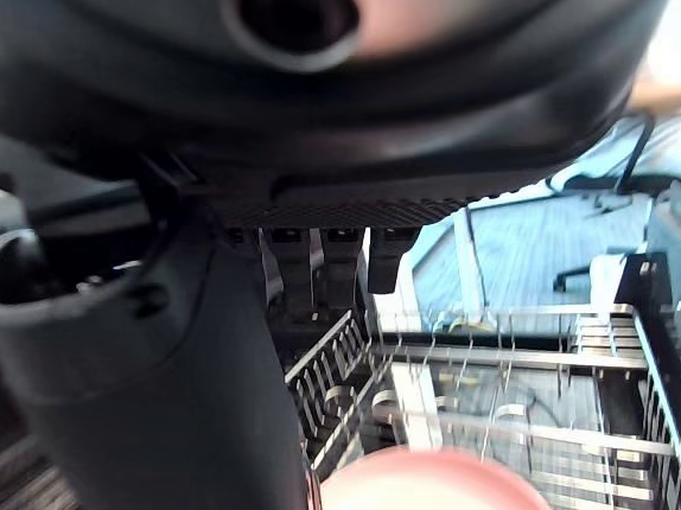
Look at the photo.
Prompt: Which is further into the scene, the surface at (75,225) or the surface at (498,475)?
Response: The surface at (498,475)

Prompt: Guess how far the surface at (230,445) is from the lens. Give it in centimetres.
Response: About 6.2 cm

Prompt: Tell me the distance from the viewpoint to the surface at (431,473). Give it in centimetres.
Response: About 30.4 cm

